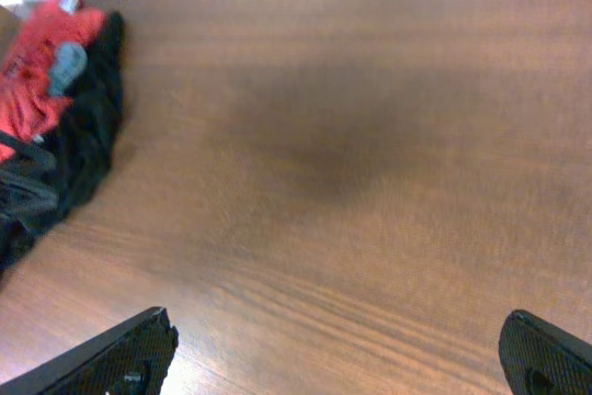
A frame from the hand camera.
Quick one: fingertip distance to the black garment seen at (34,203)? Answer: Around 283 mm.
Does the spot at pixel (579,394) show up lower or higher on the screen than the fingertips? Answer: Lower.
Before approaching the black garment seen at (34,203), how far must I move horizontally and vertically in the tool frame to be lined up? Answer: 227 mm left, then 43 mm down.
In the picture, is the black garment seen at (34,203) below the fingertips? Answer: No.
